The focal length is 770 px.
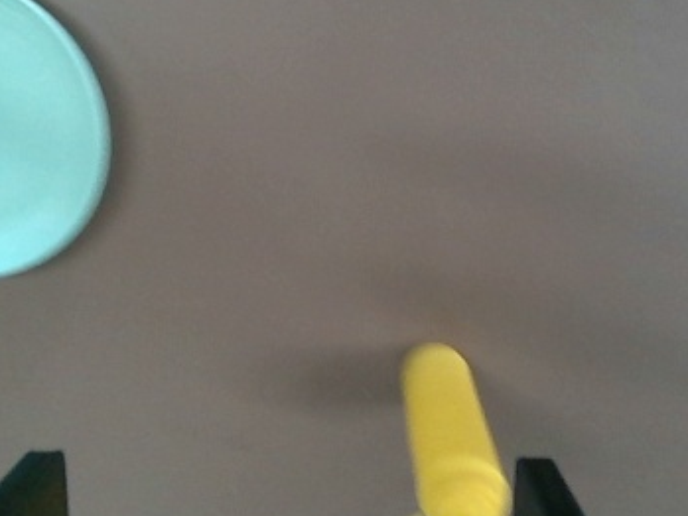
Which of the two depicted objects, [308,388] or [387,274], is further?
[308,388]

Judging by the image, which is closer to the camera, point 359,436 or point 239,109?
point 239,109

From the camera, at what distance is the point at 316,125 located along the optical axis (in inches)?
19.09

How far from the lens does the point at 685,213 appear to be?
19.88 inches

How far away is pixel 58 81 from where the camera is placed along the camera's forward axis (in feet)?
1.53

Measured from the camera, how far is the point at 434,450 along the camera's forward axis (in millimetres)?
431

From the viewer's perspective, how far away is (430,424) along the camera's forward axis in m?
0.45

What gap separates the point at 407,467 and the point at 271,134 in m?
0.27

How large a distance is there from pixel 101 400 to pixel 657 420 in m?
0.40

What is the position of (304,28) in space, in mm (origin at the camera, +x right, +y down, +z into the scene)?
(-24, -142, 463)

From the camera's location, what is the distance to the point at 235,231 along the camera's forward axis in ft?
1.68

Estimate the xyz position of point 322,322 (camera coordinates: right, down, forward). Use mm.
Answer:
(-15, 44, 536)

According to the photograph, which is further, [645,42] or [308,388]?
[308,388]

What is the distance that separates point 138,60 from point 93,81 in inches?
1.26

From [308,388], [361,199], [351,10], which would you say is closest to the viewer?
[351,10]

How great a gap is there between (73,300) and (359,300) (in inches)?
7.80

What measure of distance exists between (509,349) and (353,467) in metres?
0.15

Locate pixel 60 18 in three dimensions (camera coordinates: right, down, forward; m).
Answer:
(-0.176, -0.149, 0.462)

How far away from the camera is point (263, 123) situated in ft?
1.59

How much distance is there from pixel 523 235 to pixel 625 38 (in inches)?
5.58

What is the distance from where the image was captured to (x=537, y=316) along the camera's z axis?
53.3cm

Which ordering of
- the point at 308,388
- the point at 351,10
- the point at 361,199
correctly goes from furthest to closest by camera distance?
1. the point at 308,388
2. the point at 361,199
3. the point at 351,10

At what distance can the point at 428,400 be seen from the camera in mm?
476
